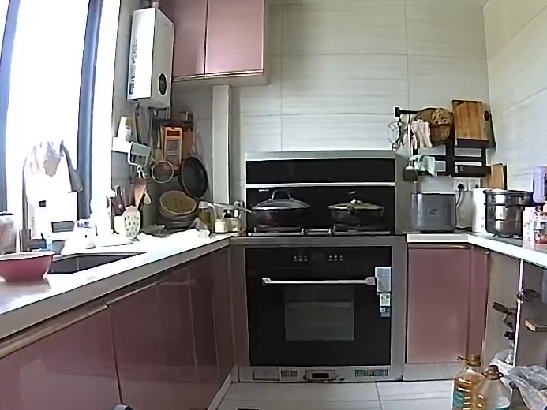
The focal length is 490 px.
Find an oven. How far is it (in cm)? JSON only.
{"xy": [322, 313], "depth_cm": 249.2}
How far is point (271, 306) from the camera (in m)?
2.479
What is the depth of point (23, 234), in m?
1.371
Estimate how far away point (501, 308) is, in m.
2.083
